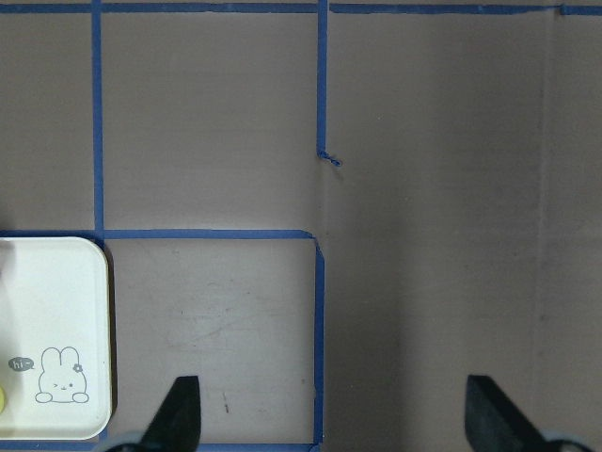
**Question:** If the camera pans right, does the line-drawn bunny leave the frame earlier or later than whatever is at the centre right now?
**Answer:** Earlier

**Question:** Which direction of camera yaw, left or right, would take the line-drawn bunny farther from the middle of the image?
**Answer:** Right

